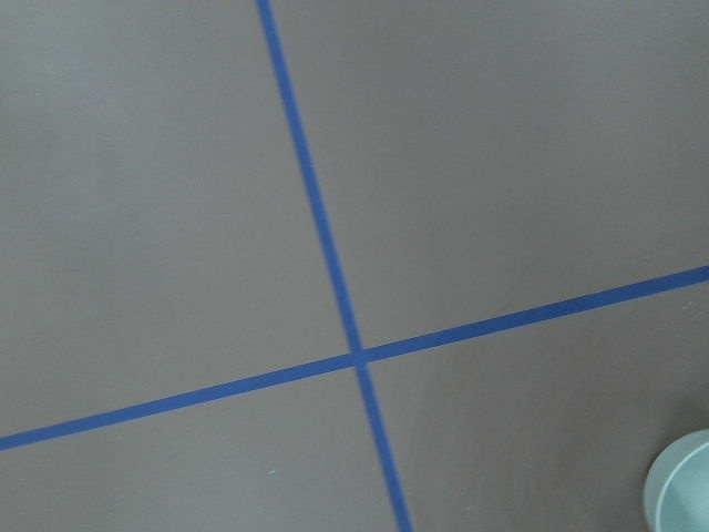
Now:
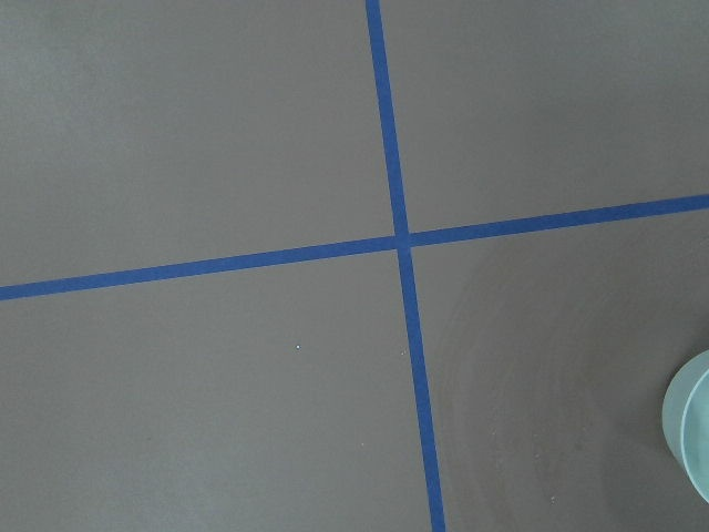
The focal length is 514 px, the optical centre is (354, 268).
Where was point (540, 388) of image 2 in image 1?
[514, 492]
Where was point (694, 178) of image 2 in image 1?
[639, 263]
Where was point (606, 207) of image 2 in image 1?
[554, 302]
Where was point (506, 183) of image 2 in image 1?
[451, 290]
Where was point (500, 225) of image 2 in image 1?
[450, 332]
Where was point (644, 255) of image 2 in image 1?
[600, 346]
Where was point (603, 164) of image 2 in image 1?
[544, 260]
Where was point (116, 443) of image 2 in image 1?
out of view
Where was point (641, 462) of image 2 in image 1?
out of view
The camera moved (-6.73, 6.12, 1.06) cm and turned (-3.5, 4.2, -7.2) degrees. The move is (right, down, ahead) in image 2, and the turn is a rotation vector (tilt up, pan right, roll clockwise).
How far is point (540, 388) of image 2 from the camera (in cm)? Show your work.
Same point in image 1: (514, 492)
Lens distortion: small
With the camera's turn undone = (514, 492) rotated by (3.5, -4.2, 7.2) degrees = (444, 467)
Shift in x = 444 − 540 = -96 px
Pixels from centre = 444 − 354 = 90 px
Depth = (focal length × move right − pixels from centre × move ahead) ÷ shift = (514 × (-6.73) − 90 × 1.06) ÷ (-96) = (-3459.22 − 95.4) ÷ (-96) = -3554.62 ÷ (-96) = 37.0 cm
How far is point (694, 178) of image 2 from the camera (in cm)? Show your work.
Same point in image 1: (639, 263)
Lens distortion: small
With the camera's turn undone = (639, 263) rotated by (3.5, -4.2, 7.2) degrees = (592, 265)
Shift in x = 592 − 694 = -102 px
Pixels from centre = 592 − 354 = 238 px
Depth = (focal length × move right − pixels from centre × move ahead) ÷ shift = (514 × (-6.73) − 238 × 1.06) ÷ (-102) = (-3459.22 − 252.28) ÷ (-102) = -3711.5 ÷ (-102) = 36.4 cm
